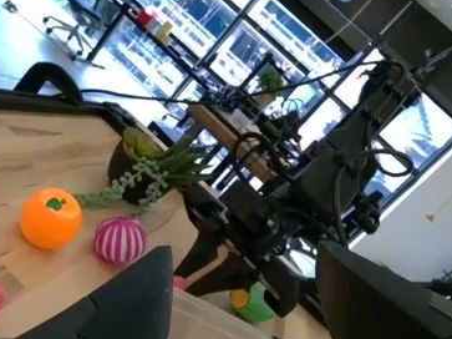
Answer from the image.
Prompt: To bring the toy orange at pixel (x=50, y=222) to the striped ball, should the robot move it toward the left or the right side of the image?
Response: right

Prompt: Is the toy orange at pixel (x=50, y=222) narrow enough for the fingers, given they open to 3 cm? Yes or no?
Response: No.

